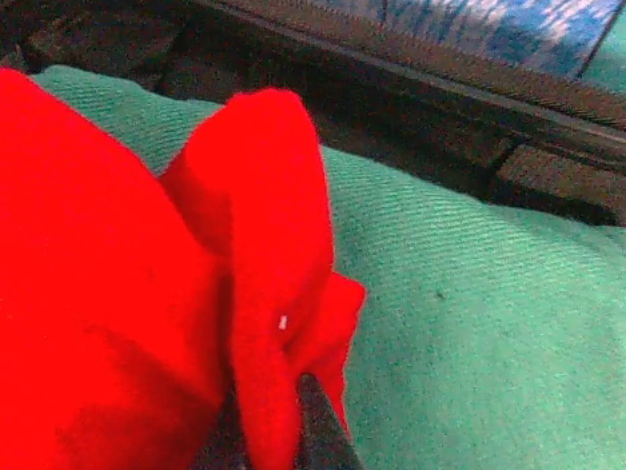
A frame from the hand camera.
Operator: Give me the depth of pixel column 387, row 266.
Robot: around 122 mm
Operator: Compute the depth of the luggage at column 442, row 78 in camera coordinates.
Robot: around 156 mm
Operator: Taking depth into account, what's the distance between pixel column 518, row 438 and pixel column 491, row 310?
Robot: around 27 mm
